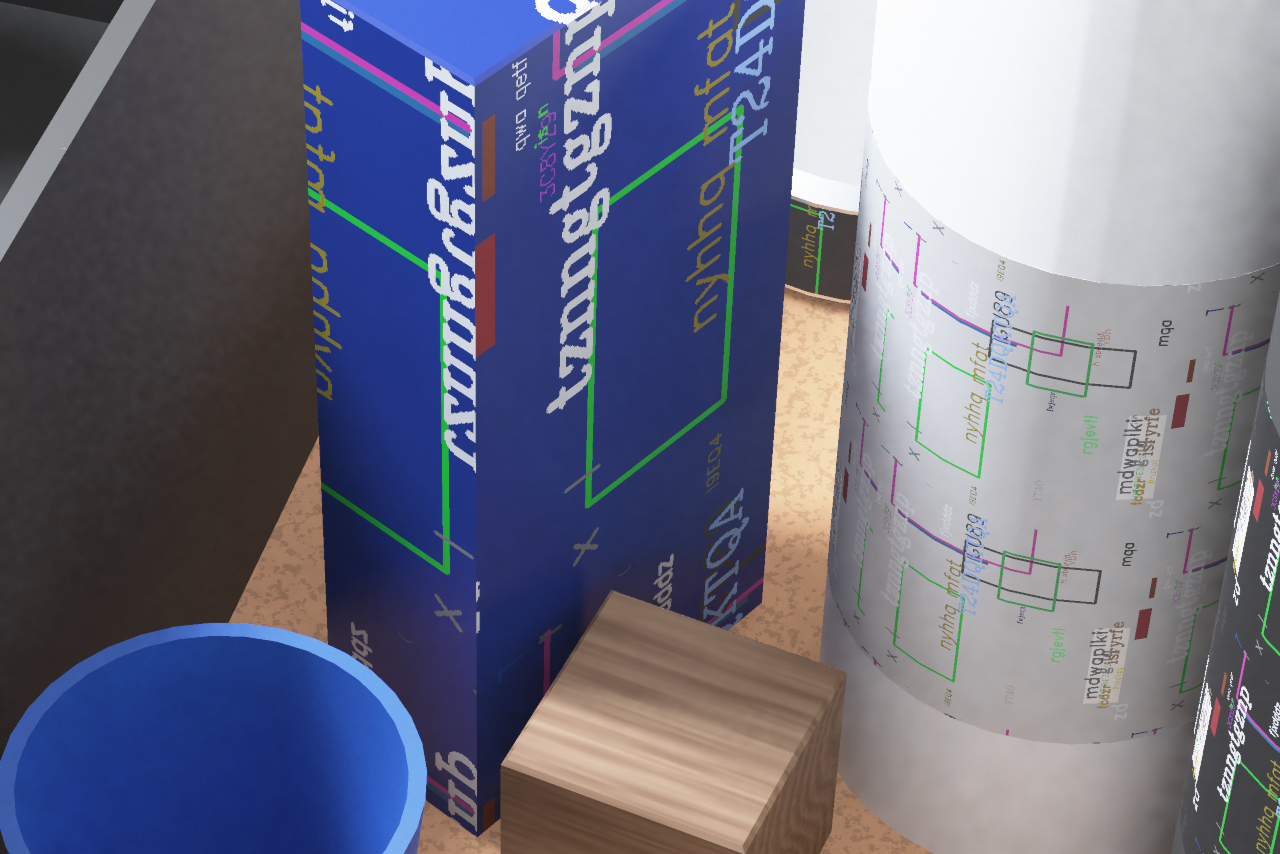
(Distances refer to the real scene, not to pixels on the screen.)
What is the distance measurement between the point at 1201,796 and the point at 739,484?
0.399 ft

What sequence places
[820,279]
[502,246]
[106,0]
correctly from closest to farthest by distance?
[502,246], [820,279], [106,0]

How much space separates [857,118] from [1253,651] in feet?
0.775

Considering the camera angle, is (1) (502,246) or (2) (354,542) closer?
(1) (502,246)

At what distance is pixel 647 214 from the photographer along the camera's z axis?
682 millimetres

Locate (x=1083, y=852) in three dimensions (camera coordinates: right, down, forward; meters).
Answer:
(0.085, 0.081, 0.743)

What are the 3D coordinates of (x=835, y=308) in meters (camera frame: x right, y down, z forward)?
(0.043, -0.026, 0.862)

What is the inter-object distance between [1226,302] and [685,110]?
0.100m

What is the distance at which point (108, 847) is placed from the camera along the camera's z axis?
0.677 meters

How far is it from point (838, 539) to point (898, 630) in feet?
0.078

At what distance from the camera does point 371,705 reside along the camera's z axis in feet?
2.145

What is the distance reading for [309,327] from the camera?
0.804m

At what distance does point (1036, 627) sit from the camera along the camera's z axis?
0.700 meters

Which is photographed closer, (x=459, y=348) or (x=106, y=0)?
(x=459, y=348)

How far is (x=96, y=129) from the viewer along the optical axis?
0.646m

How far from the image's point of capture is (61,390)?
0.657 meters

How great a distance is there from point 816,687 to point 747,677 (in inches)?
0.51

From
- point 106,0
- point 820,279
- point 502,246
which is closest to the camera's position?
point 502,246

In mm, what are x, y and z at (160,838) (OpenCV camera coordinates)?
(-84, 72, 685)

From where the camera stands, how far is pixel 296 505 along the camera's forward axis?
81.5 cm

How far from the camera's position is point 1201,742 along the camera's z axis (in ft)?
2.250

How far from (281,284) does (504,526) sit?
102 millimetres
